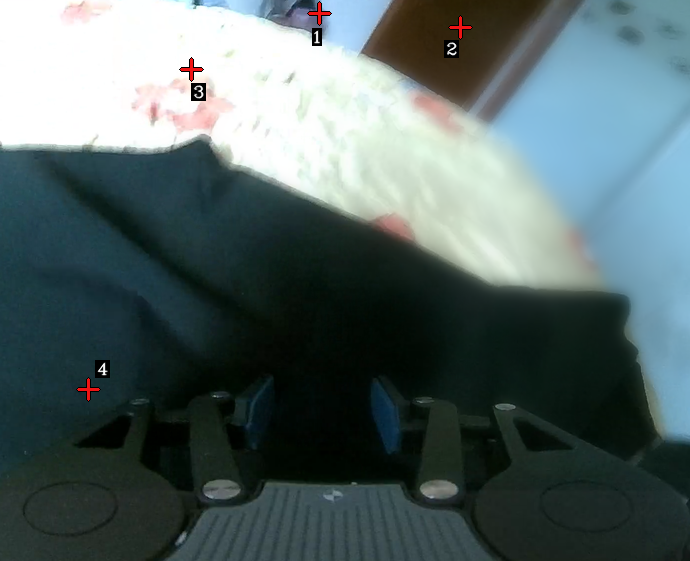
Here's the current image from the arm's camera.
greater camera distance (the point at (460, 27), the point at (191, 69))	the point at (460, 27)
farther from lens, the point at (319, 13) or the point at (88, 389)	the point at (319, 13)
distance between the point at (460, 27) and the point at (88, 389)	256.7 centimeters
